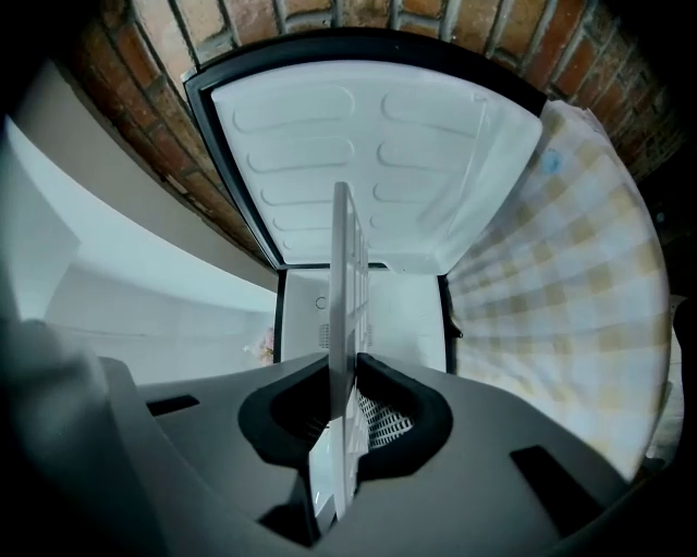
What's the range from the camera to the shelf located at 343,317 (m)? It's 0.090 m away.
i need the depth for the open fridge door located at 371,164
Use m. Roughly 0.196 m.
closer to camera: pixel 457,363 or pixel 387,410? Looks like pixel 387,410.
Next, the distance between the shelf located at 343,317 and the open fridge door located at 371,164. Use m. 0.205 m or so.
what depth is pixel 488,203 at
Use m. I'd estimate 0.197 m.
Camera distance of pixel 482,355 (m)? Somewhere near 0.284 m.
